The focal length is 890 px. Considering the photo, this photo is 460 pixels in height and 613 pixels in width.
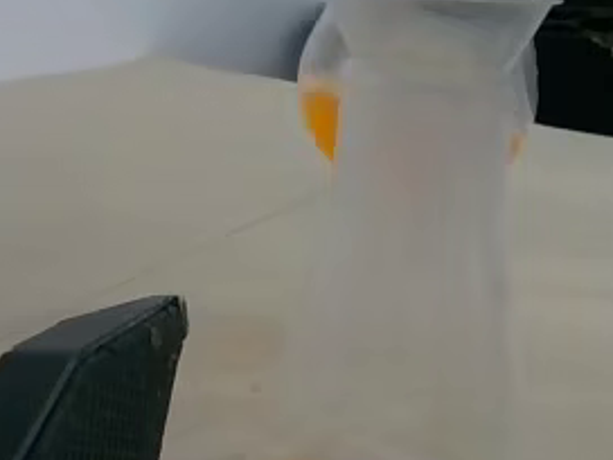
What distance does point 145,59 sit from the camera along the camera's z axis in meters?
0.895

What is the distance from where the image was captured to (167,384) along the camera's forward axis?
9.9 centimetres

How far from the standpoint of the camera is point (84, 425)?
0.074 meters

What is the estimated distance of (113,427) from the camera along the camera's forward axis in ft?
0.266

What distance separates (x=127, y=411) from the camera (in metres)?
0.085

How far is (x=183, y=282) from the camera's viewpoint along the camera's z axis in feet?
1.427

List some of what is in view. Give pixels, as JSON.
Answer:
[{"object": "funnel", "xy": [429, 37]}, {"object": "bottle", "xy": [391, 343]}]
